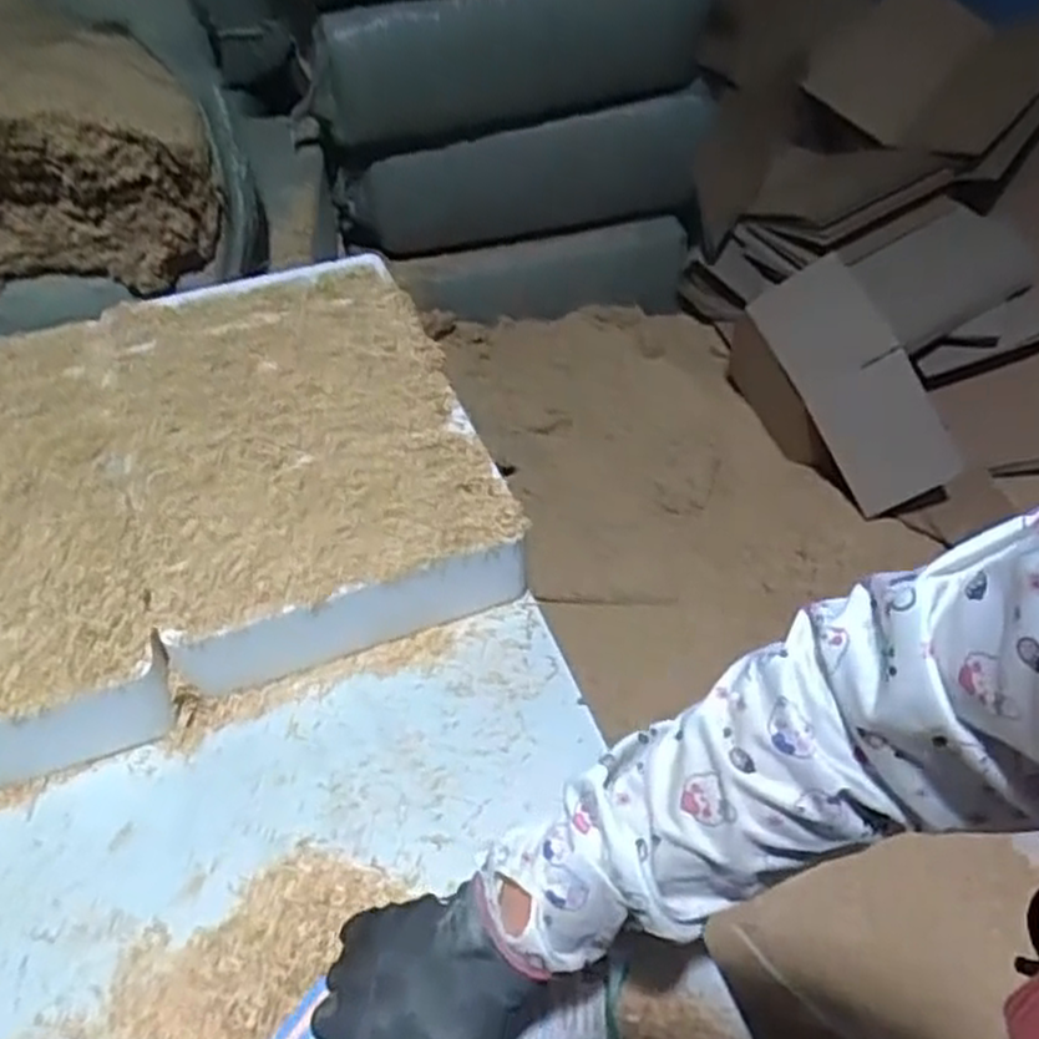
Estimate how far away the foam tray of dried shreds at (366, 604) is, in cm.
72.5
